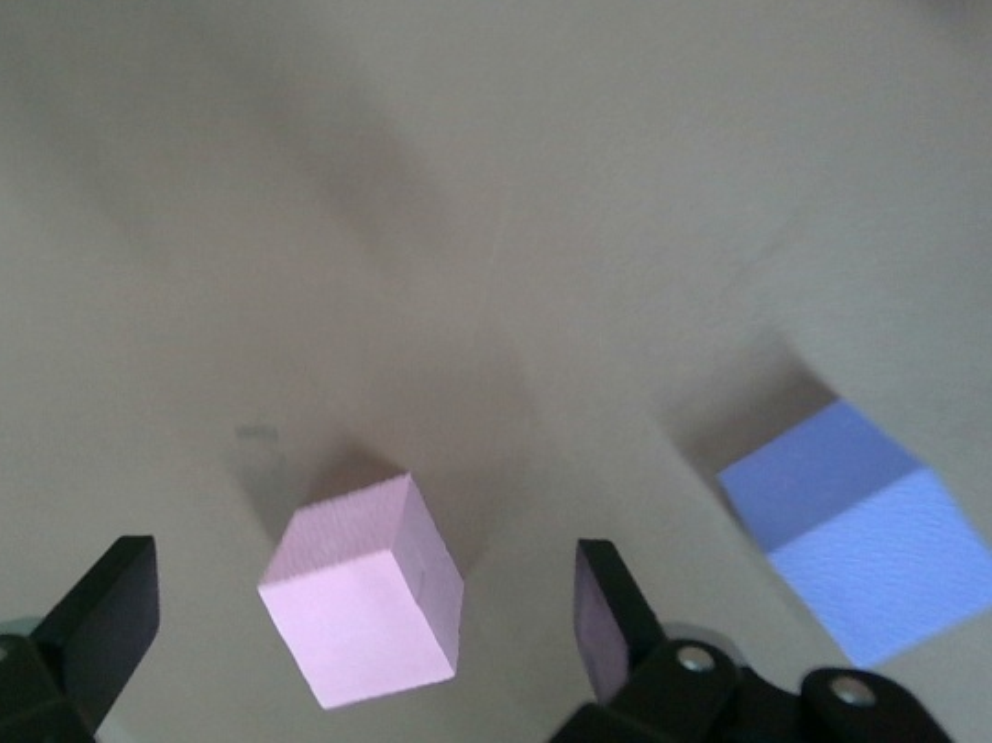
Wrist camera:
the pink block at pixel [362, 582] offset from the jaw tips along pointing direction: 10.0 centimetres.
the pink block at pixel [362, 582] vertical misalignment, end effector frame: Down 5.0 centimetres.
